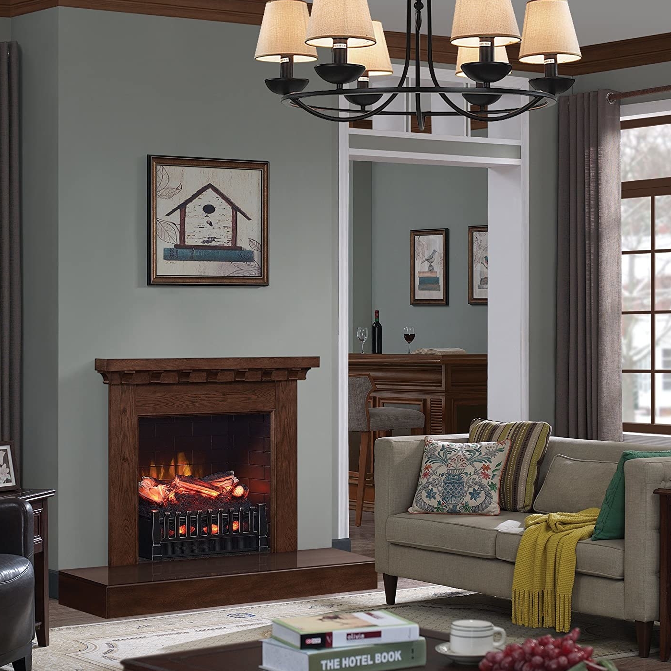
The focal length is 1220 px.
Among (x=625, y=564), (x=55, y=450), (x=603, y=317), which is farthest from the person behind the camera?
(x=603, y=317)

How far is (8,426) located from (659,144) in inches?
168

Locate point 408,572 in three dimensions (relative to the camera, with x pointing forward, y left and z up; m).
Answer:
(5.50, -0.33, -1.07)

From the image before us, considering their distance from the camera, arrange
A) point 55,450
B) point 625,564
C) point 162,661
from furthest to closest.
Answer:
point 55,450 → point 625,564 → point 162,661

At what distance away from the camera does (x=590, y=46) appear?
7334 mm

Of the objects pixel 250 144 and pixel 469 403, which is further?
pixel 469 403

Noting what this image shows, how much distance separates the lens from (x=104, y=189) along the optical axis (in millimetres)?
5867

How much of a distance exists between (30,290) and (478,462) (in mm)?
2317

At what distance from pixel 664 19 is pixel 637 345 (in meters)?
2.03

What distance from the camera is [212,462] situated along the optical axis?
20.9ft

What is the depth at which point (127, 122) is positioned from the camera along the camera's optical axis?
5928 mm

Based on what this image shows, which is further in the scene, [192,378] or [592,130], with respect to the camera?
[592,130]

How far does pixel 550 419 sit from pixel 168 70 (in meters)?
3.19

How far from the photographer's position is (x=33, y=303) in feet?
19.4

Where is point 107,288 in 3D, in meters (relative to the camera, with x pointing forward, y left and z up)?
(5.87, 1.10, 0.23)

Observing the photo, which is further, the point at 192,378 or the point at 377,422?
the point at 377,422

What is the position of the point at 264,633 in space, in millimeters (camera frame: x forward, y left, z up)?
(4997, 290, -1225)

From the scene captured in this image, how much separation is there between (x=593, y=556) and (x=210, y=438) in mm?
2316

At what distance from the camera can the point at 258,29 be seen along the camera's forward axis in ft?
20.5

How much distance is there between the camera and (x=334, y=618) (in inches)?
124

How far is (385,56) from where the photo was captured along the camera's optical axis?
4.07m

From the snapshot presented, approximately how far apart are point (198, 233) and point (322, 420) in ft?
3.90

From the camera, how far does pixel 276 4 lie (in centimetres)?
369
